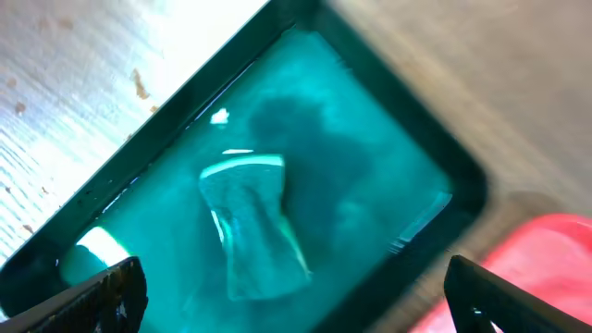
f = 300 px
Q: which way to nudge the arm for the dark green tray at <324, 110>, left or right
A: Right.
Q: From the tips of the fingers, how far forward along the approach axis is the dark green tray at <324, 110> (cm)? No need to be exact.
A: 15 cm.
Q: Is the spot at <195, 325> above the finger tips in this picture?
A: No.
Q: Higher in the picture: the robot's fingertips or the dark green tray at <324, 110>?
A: The dark green tray at <324, 110>.
